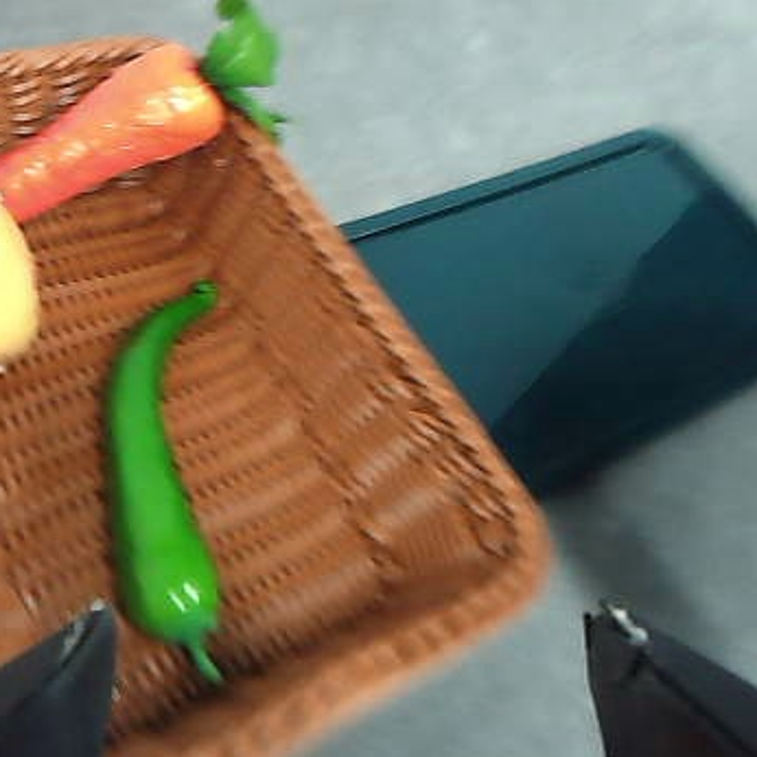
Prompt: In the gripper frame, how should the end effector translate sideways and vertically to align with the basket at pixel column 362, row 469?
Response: Right: 0.1 in, down: 3.0 in

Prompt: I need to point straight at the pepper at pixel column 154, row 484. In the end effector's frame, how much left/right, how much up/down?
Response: Left: 2.8 in, down: 2.6 in

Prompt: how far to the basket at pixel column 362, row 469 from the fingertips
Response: Around 10.2 in

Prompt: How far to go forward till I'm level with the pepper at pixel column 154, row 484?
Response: Around 8.0 in

